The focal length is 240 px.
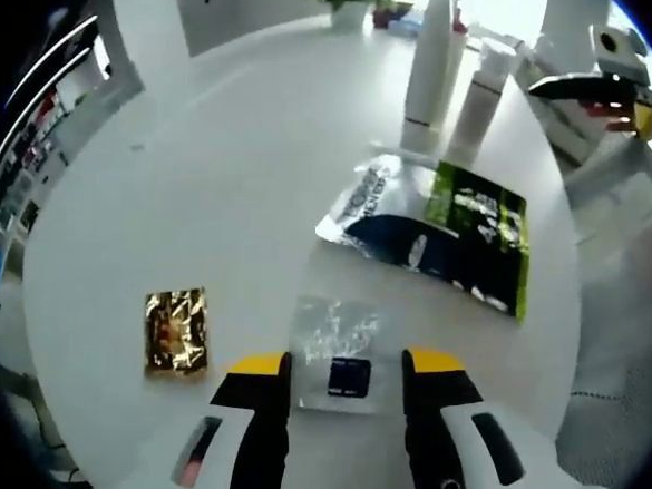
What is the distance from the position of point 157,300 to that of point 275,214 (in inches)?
4.49

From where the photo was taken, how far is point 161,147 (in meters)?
0.247

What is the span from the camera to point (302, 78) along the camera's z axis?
0.305 metres

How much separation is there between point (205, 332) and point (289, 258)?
7.4 cm

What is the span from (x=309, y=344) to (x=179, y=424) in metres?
0.111

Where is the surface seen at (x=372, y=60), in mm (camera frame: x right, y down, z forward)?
(85, -360, 352)

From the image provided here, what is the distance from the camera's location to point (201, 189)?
7.55 inches

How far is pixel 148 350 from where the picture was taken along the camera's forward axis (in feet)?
0.404

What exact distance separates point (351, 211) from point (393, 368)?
106mm

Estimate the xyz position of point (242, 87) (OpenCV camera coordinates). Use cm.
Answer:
(-14.1, -26.1, 31.1)

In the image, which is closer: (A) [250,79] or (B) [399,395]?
(B) [399,395]

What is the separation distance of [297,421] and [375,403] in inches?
1.75

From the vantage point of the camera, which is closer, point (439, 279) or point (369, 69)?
point (439, 279)

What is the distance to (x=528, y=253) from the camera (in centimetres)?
13.9

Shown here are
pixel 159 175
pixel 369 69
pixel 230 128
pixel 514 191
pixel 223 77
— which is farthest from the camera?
pixel 223 77

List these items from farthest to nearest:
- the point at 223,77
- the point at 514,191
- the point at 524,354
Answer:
the point at 223,77, the point at 514,191, the point at 524,354

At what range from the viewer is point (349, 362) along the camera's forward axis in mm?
118

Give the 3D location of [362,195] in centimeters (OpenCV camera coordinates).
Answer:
(2.7, -3.6, 17.0)

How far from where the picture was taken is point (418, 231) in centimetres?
15.0

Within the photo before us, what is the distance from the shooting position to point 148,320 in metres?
0.134

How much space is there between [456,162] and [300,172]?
0.475 feet

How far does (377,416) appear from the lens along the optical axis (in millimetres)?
102

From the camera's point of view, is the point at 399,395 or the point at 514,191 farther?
the point at 514,191
